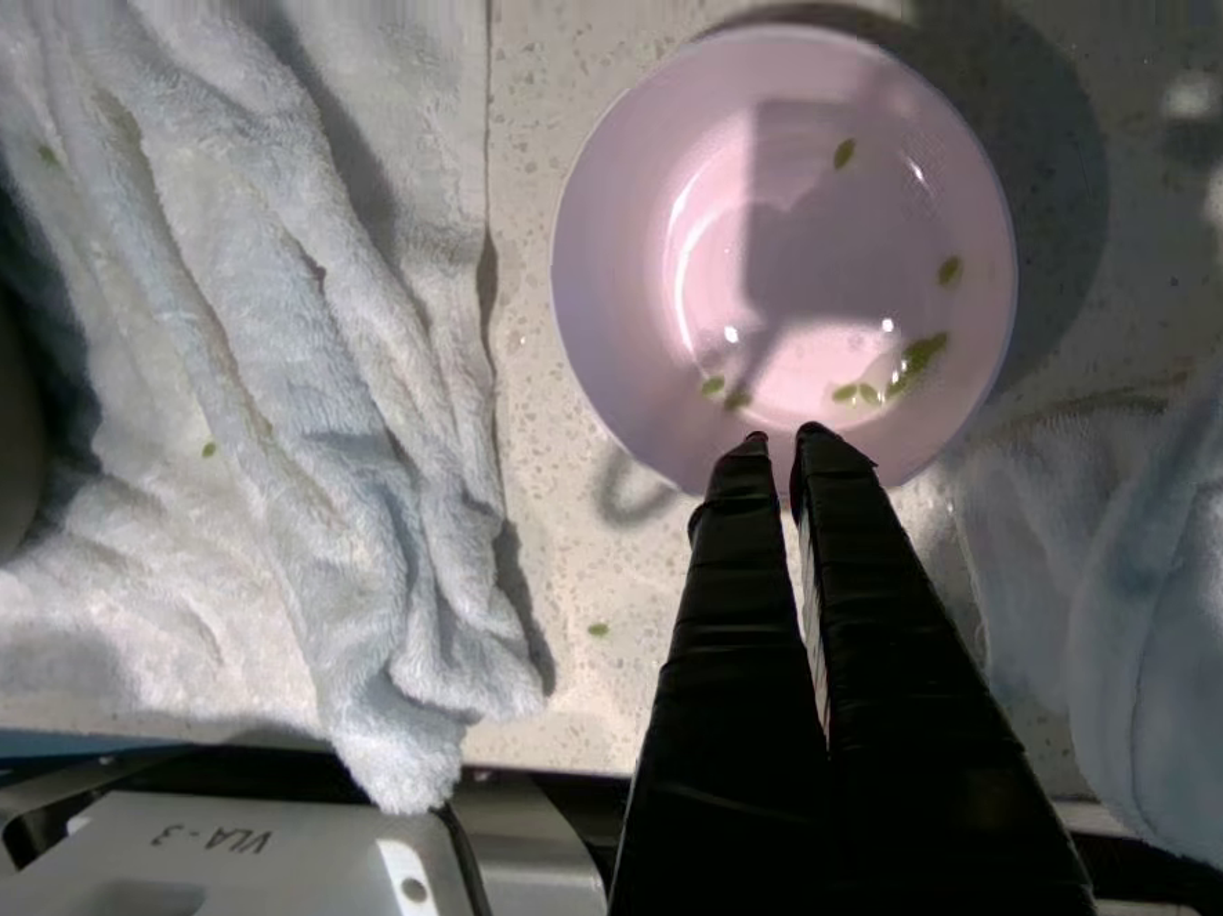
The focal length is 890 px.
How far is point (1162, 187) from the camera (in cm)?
23.1
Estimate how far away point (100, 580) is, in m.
0.370
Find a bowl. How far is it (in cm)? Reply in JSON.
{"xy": [780, 235], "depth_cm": 26.0}
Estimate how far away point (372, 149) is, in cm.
27.0
